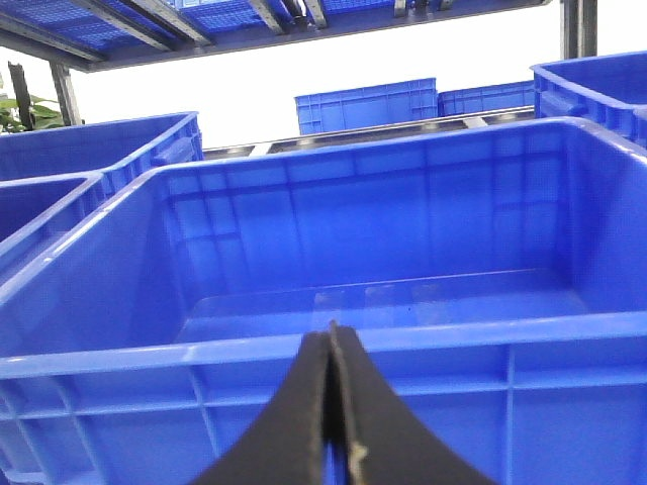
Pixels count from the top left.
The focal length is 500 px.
How far from the camera would you say pixel (198, 189) is (inches)? Just the number.
Answer: 20.6
Find the distance between pixel (90, 313) and pixel (427, 223). Give it in inches. Just the number.
Answer: 12.8
What's the z-distance of pixel (180, 249) from the camera (inches)? Just the number.
Answer: 21.3
Under 19 inches from the camera, pixel (90, 313)? Yes or no?
Answer: Yes.
How do pixel (206, 347) and pixel (253, 279) compare, which is closer to the camera?
Answer: pixel (206, 347)
how far pixel (198, 189) from pixel (253, 279)
Give it in inches. Just the number.
Answer: 4.7
I'd like to know which is nearer the camera: pixel (36, 332) or pixel (427, 223).
Answer: pixel (36, 332)
